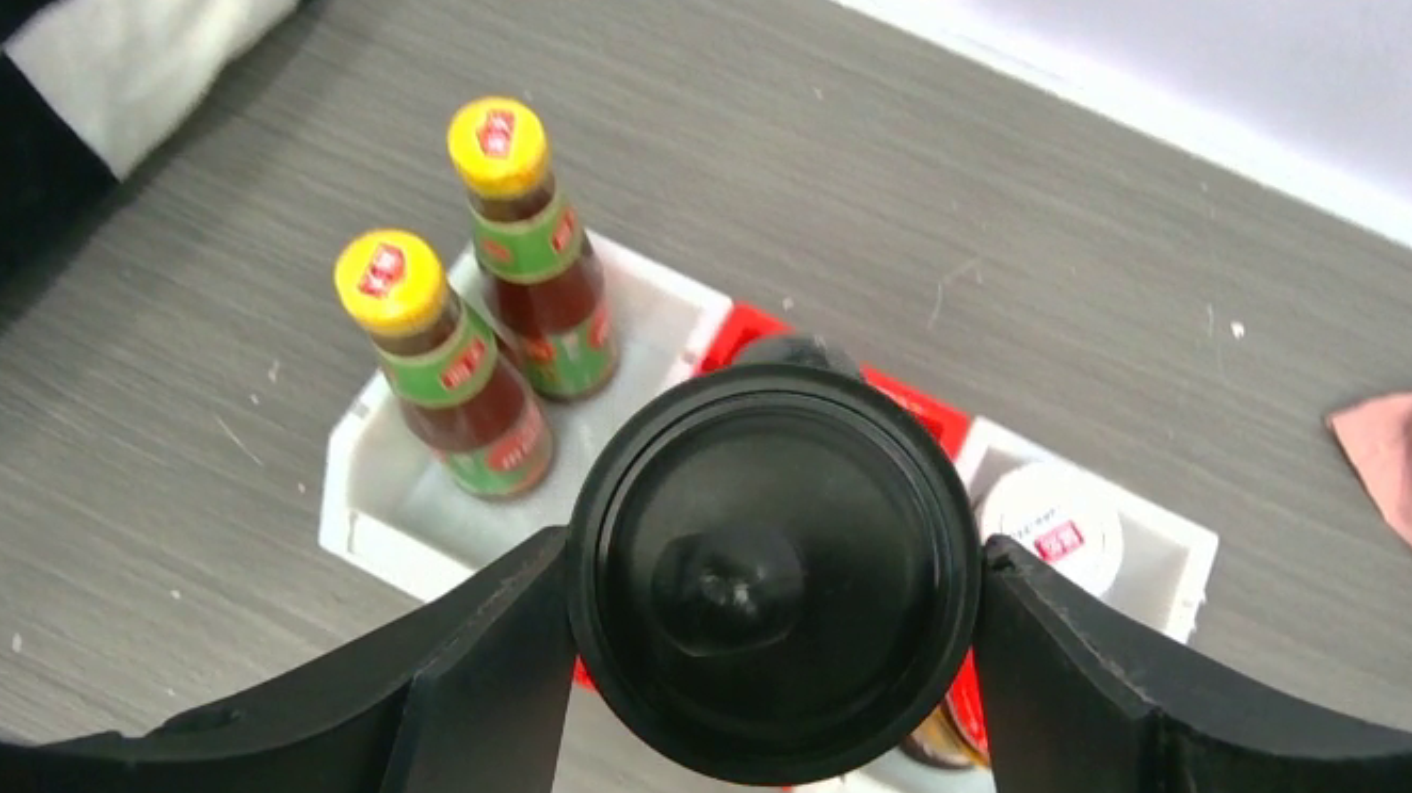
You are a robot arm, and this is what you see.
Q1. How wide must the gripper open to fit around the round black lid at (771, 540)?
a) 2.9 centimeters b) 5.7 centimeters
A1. b) 5.7 centimeters

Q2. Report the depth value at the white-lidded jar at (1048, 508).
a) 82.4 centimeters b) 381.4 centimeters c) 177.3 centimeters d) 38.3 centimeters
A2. d) 38.3 centimeters

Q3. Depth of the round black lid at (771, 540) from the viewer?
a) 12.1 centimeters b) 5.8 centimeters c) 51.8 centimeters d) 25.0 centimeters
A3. a) 12.1 centimeters

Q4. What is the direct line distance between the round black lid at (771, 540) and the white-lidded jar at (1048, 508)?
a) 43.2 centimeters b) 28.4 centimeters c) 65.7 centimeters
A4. b) 28.4 centimeters

